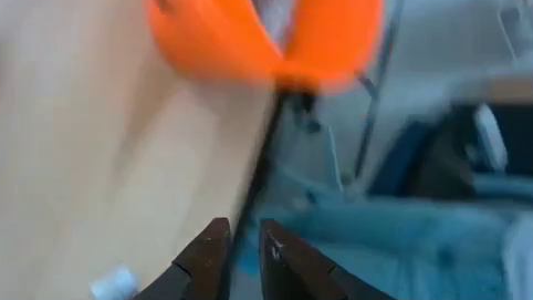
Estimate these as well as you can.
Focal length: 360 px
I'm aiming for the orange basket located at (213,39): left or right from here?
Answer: left
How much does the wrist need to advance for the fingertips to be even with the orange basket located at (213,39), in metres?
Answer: 0.133
